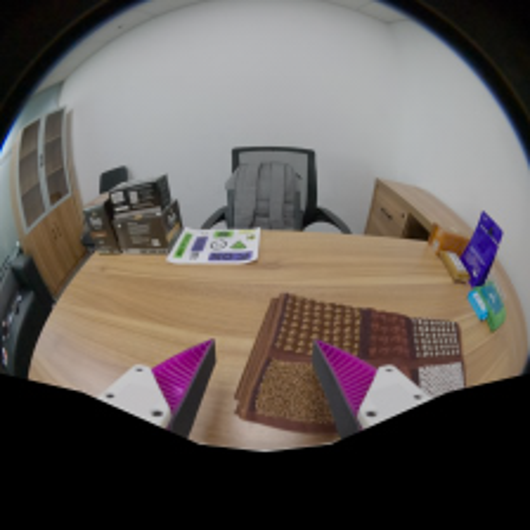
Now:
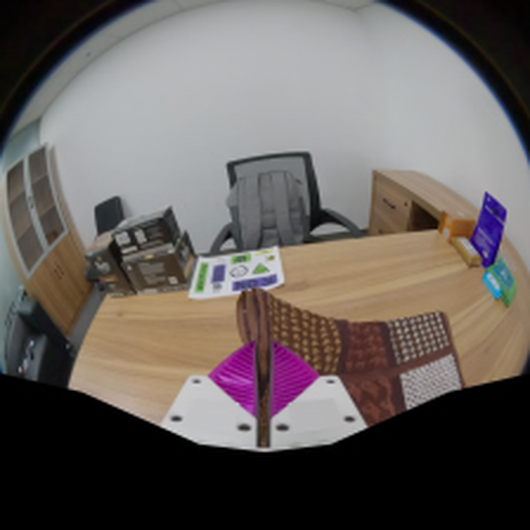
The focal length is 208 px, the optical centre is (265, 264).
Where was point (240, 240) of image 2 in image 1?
[232, 223]
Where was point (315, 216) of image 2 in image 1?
[310, 213]
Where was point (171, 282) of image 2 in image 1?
[154, 244]
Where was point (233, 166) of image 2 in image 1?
[237, 153]
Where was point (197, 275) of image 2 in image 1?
[179, 243]
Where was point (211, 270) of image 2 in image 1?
[193, 240]
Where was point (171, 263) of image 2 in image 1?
[156, 226]
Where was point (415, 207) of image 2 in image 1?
[411, 219]
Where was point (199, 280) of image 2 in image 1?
[180, 247]
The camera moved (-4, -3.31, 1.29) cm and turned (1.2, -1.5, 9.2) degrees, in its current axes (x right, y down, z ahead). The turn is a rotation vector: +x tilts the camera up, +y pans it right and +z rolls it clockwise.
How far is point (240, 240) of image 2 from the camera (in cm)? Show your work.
In image 1: (232, 223)
Lens distortion: small
Without the rotation = (232, 223) rotated by (-1.2, 1.5, -9.2) degrees = (232, 233)
Shift in x = 232 - 240 = -8 px, too small to triangulate
Depth ~ 86.8 cm
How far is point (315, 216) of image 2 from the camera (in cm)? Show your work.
In image 1: (310, 213)
Lens distortion: small
Without the rotation = (310, 213) rotated by (-1.2, 1.5, -9.2) degrees = (307, 210)
Shift in x = 307 - 315 = -8 px, too small to triangulate
Depth ~ 98.1 cm
